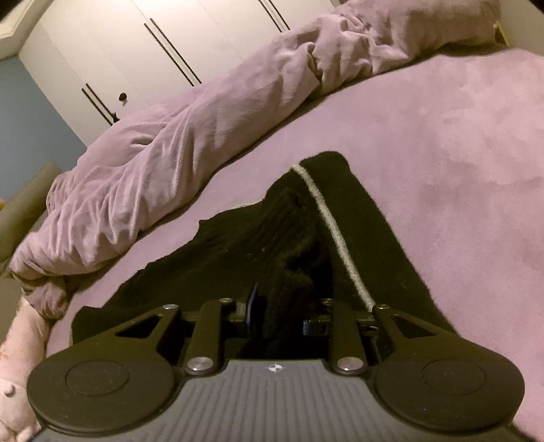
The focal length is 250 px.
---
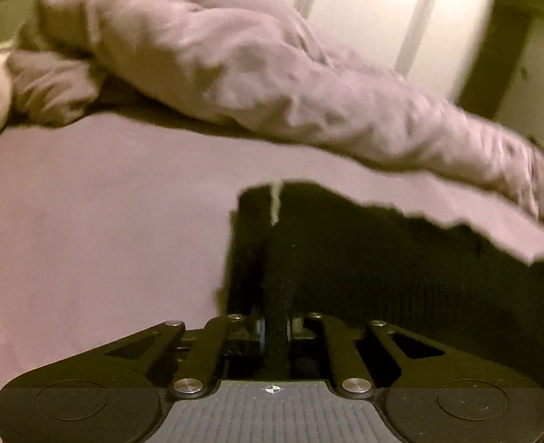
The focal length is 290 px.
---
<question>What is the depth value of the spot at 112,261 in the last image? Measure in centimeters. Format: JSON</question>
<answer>{"answer_cm": 19.9}</answer>
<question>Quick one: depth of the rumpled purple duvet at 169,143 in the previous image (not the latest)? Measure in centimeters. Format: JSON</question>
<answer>{"answer_cm": 44.0}</answer>
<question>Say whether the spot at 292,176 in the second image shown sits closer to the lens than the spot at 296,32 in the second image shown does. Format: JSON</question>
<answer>{"answer": true}</answer>
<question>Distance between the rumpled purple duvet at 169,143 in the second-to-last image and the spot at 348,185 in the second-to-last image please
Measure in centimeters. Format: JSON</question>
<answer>{"answer_cm": 38.8}</answer>
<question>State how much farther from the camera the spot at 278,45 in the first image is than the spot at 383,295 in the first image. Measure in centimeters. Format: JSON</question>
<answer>{"answer_cm": 26.9}</answer>
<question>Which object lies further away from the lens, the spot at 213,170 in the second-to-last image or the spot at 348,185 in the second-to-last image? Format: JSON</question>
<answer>{"answer": "spot at 213,170 in the second-to-last image"}</answer>
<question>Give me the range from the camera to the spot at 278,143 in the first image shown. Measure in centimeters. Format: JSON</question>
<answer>{"answer_cm": 40.1}</answer>
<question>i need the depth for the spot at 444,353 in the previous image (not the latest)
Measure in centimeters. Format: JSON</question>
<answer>{"answer_cm": 5.3}</answer>
